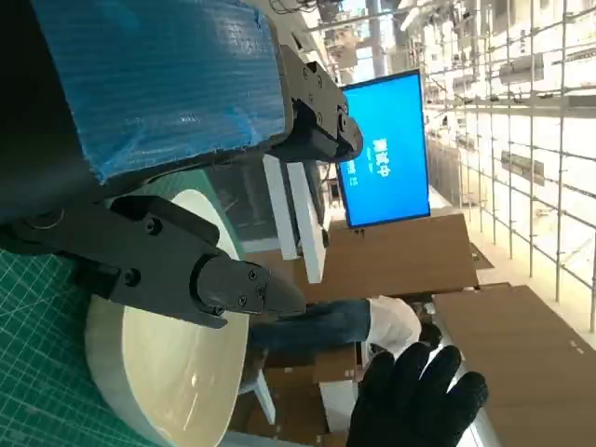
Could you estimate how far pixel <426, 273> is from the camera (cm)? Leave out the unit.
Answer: 369.8
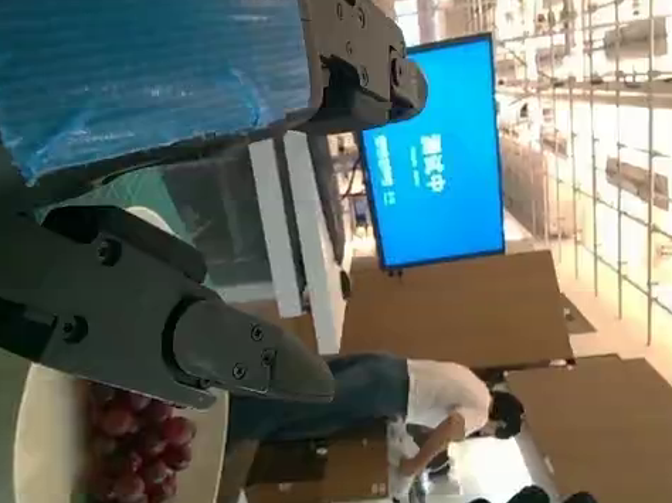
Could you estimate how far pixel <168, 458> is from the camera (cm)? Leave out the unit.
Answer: 35.7
